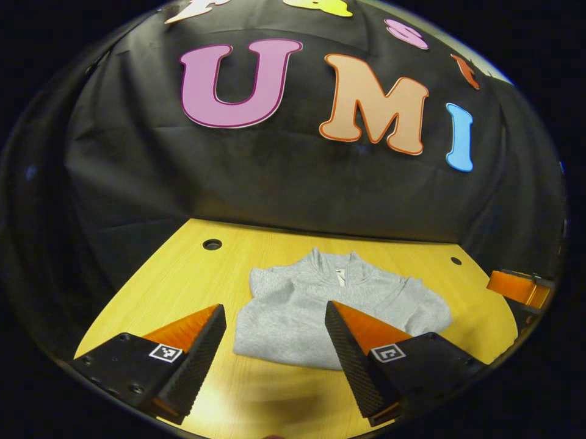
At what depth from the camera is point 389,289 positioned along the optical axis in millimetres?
378

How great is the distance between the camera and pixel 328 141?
44.3 cm

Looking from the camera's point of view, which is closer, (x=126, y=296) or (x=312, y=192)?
(x=126, y=296)

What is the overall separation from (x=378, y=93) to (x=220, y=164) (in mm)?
472

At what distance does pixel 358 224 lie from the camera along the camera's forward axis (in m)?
0.56

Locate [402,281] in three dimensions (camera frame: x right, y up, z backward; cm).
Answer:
(27.2, -16.8, -40.3)

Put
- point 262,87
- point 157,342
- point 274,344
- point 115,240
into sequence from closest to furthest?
point 157,342, point 274,344, point 262,87, point 115,240

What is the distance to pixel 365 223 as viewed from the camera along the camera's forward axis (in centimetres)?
55.7

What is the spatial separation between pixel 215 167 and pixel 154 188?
0.706ft

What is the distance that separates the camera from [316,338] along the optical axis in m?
0.27

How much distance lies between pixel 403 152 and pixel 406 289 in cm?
40.3

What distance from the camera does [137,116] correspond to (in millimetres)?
343

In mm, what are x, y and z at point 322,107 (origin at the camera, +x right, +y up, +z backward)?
(76, 303, -393)

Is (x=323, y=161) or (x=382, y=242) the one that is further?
(x=382, y=242)

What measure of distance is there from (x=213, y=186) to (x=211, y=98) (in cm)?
27.8

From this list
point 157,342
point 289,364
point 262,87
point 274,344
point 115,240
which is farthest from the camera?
point 115,240

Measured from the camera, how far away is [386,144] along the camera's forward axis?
0.44 m

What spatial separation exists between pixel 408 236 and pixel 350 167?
337 millimetres

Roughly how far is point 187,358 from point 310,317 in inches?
11.42

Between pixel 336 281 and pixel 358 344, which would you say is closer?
pixel 358 344

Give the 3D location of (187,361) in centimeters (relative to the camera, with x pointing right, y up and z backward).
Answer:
(-4.8, -7.7, -5.8)

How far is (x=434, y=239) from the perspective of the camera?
23.00 inches

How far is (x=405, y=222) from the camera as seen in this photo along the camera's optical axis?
547mm
